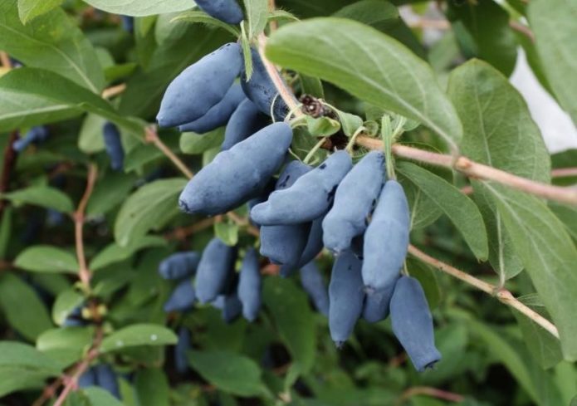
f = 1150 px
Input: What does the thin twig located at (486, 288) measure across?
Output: about 2 mm
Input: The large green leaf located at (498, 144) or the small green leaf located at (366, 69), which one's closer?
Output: the small green leaf
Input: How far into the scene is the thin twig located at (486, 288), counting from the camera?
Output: about 242 mm
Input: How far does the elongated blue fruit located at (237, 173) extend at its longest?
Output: about 25 mm
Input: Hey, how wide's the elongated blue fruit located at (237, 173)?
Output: about 10 mm
